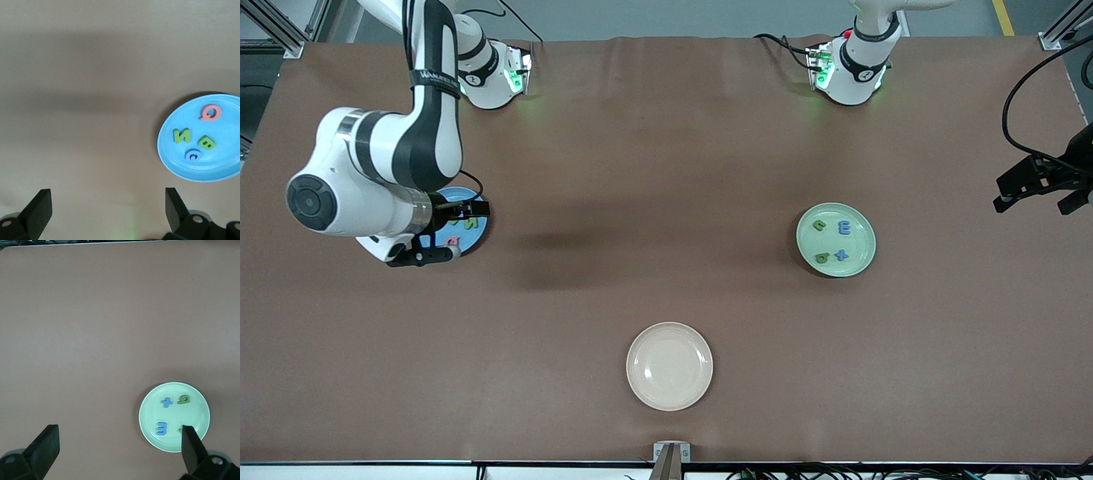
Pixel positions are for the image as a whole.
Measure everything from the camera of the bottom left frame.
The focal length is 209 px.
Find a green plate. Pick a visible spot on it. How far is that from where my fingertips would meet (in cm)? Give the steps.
Where the fingertips would meet: at (120, 437), depth ≈ 16.4 cm
Green plate: at (196, 415), depth ≈ 60.5 cm
Forward = object depth − fingertip depth = 60.5 − 16.4 = 44.1 cm
Right of the fingertips ≈ 19.4 cm
Down from the fingertips ≈ 10.3 cm
Distance = √(forward² + right² + down²) = √(44.1² + 19.4² + 10.3²) = 49.3 cm
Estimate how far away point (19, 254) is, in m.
0.623
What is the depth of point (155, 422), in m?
0.610
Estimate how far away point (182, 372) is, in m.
0.615
